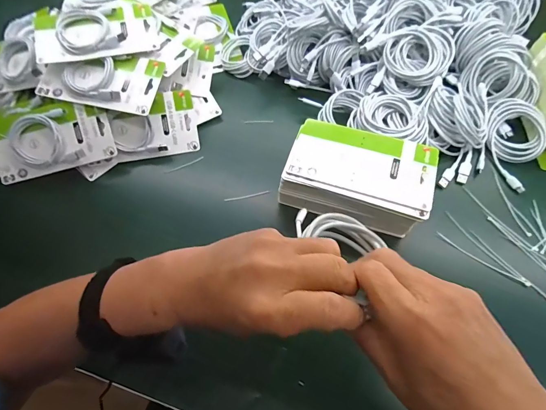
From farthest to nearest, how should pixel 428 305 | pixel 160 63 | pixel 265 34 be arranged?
pixel 265 34
pixel 160 63
pixel 428 305

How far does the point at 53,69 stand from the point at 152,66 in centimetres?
15.2

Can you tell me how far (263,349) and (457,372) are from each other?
0.233 metres

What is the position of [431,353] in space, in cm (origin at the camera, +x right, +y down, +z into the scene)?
(8.9, 8.4, 18.5)

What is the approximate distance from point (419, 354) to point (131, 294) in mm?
205

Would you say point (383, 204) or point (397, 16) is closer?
point (383, 204)

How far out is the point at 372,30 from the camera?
50.3cm

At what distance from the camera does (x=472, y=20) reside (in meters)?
0.530

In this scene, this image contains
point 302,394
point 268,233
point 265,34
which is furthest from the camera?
point 265,34

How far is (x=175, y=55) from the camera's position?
51.9 centimetres

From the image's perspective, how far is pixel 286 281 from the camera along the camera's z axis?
19.6cm

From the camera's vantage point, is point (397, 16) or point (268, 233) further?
point (397, 16)

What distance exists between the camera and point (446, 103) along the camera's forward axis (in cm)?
49.7

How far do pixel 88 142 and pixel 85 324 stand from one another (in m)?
0.334

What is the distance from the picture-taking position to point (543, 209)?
0.463 m

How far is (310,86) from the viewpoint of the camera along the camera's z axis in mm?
560

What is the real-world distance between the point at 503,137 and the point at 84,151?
25.79 inches

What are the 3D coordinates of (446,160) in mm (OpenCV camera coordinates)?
(263, -67, 498)

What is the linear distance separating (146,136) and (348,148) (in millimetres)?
315

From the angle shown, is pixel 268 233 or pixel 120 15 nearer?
pixel 268 233

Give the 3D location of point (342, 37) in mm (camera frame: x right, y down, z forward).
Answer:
(113, -277, 532)

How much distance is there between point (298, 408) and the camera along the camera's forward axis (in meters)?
0.349

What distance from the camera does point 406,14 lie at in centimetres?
50.5
